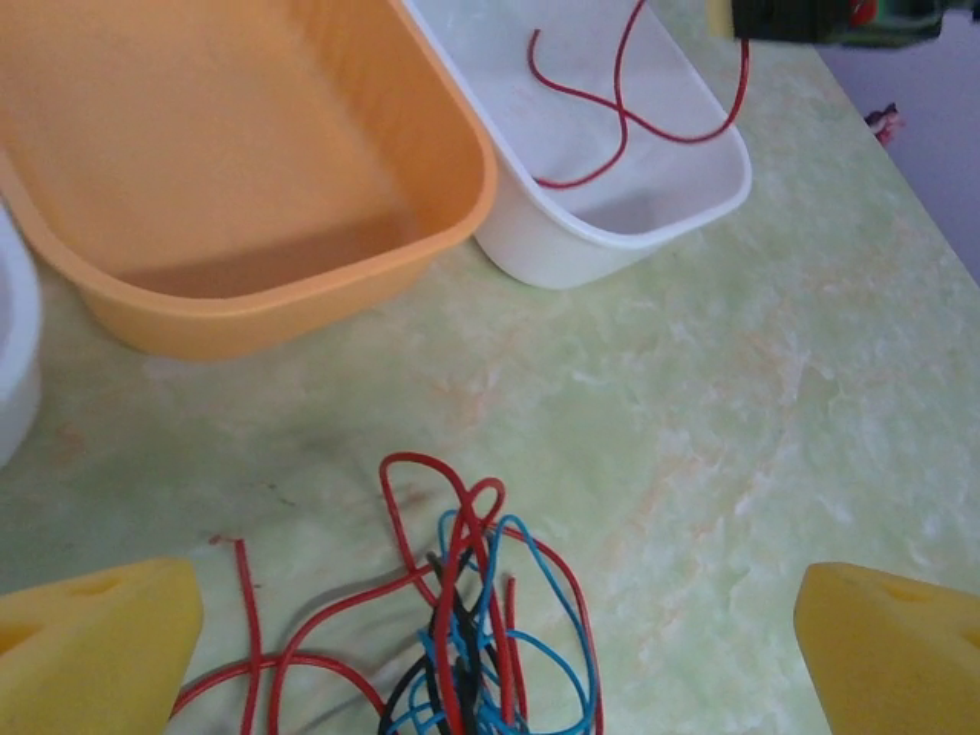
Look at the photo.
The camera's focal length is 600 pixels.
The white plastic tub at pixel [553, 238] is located 7.4 inches from the end effector's fingertips.
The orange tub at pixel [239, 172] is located 9.2 inches from the end effector's fingertips.
